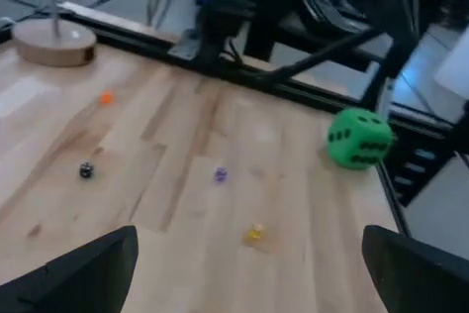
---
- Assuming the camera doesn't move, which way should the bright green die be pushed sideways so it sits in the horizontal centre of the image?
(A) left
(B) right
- A
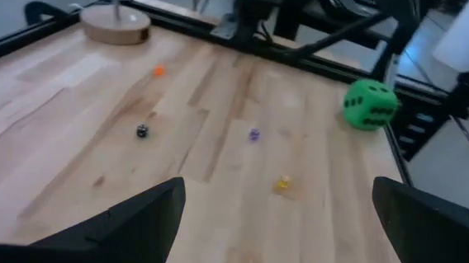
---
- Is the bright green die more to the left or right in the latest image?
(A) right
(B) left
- A
